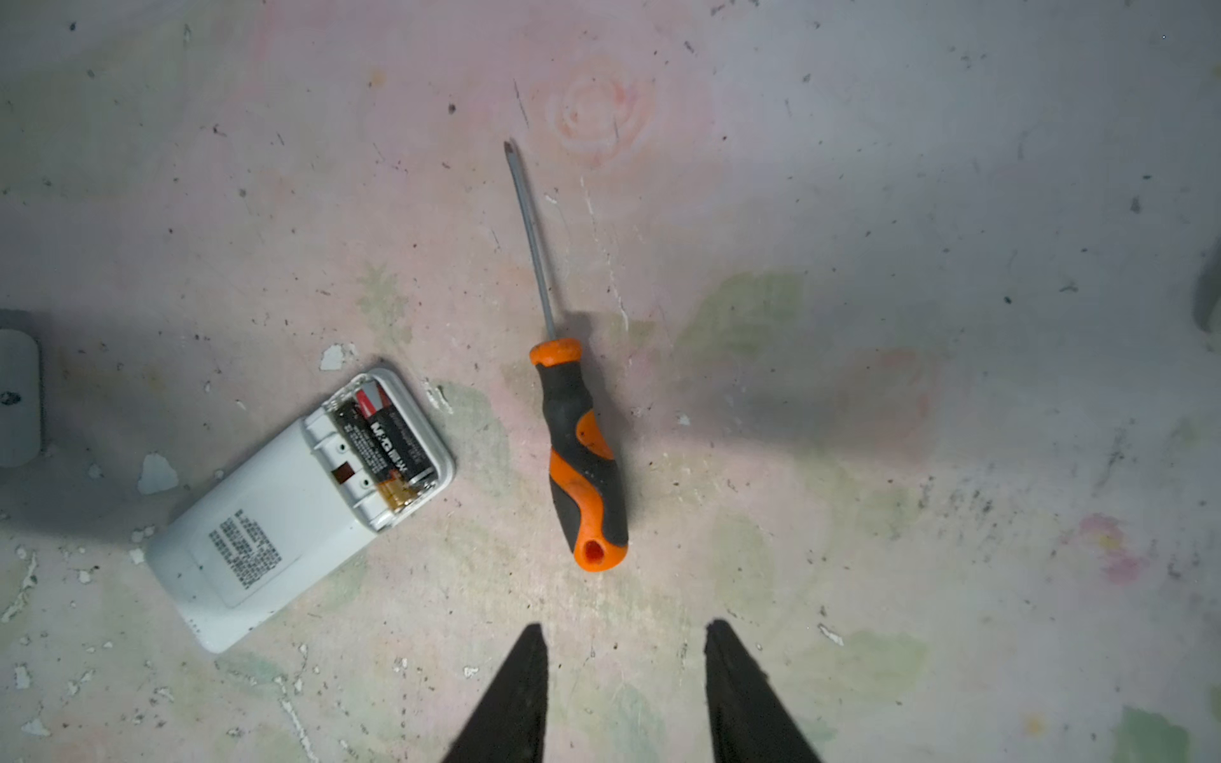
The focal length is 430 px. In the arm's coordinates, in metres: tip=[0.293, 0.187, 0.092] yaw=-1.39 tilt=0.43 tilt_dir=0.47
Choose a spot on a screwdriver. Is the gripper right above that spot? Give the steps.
Screwdriver: at (587, 488)
Going straight down, the gripper lands at: (642, 522)
Error right in the image ≈ -0.017 m
Error up in the image ≈ 0.018 m
Image right, in the arm's axes = (cos(yaw), sin(yaw)) = (cos(-1.39), sin(-1.39)) = (0.180, -0.984)
Image up, in the arm's axes = (-sin(yaw), cos(yaw)) = (0.984, 0.180)
Move = error right × image right + error up × image up = -0.017 × (0.180, -0.984) + 0.018 × (0.984, 0.180) = (0.015, 0.020) m
Target = tip + move = (0.293, 0.187) + (0.015, 0.020) = (0.308, 0.207) m
Length of the move = √(0.015² + 0.020²) = 0.025 m
Lined up (within 0.02 m)? 0.025 ≥ 0.02, so no
